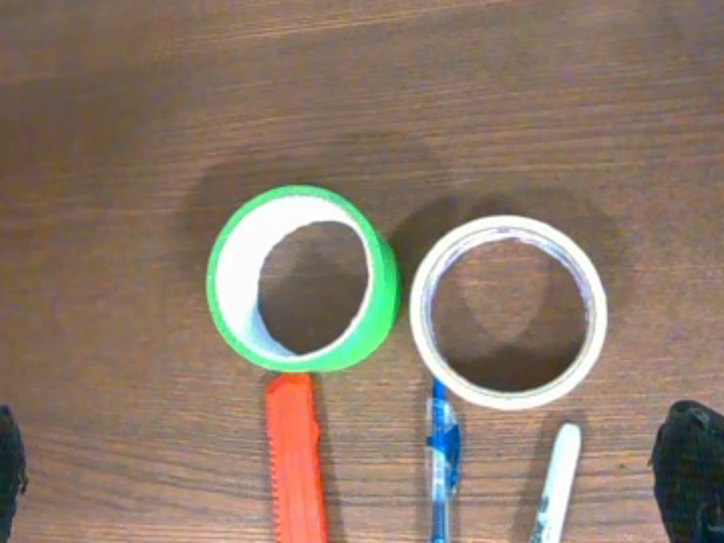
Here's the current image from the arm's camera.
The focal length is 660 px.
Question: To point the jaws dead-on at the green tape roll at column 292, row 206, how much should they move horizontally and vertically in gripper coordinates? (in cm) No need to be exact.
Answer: It's 3 cm left and 8 cm down in the gripper's frame.

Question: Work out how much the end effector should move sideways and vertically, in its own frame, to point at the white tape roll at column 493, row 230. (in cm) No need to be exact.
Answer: The sideways and vertical offset from the gripper's axis to the white tape roll at column 493, row 230 is 8 cm right and 8 cm down.

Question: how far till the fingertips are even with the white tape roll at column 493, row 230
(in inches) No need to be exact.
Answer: Approximately 9 in.

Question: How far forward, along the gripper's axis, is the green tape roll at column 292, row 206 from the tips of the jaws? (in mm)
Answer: 235 mm forward.

